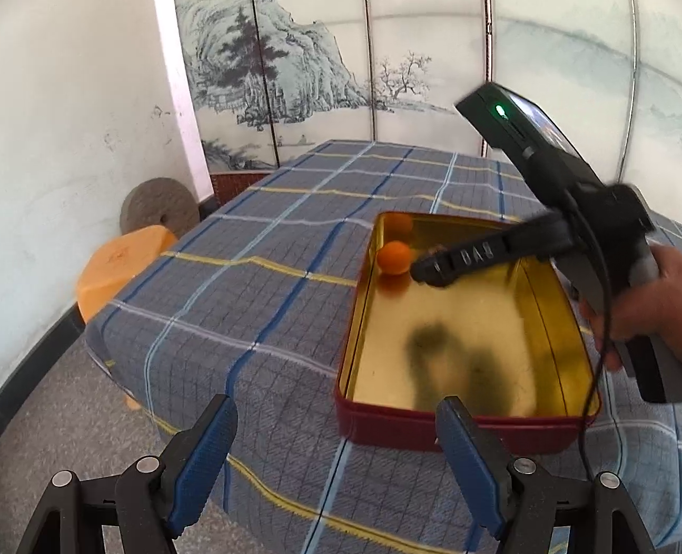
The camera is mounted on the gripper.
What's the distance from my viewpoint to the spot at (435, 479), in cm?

Close to 17.1 cm.

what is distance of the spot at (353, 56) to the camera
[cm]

108.3 cm or so.

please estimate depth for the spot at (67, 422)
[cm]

Close to 80.8 cm.

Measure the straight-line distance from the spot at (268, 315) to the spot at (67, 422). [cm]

approx 120.8 cm

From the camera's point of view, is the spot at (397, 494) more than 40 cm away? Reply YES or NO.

NO

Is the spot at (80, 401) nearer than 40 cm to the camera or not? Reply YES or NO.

NO

